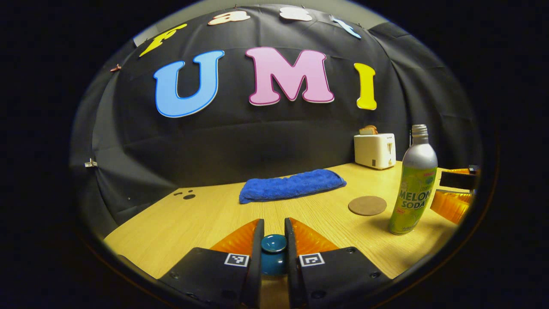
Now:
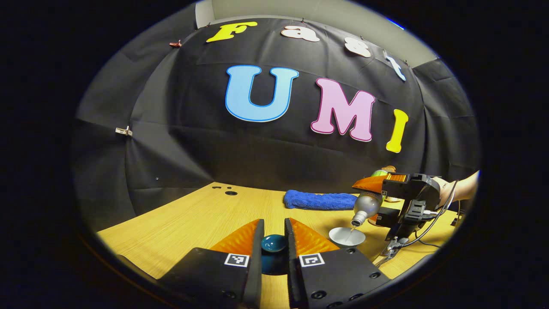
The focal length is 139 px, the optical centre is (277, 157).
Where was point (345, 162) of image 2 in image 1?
[307, 132]
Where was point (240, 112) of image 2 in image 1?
[171, 110]
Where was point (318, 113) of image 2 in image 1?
[255, 84]
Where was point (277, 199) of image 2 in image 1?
[235, 194]
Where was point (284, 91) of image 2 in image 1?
[210, 74]
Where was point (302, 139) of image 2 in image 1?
[244, 118]
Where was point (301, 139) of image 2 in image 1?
[243, 118]
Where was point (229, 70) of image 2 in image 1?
[155, 74]
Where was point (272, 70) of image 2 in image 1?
[196, 58]
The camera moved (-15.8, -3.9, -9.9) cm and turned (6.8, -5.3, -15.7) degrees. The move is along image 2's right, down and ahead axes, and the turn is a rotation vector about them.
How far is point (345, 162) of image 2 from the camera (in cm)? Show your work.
Match in image 1: (307, 132)
Lens distortion: too large to triangulate
Depth by eye ≈ 69.5 cm
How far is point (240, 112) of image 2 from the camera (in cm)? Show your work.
Match in image 1: (171, 110)
Lens distortion: too large to triangulate
Depth by eye ≈ 58.5 cm
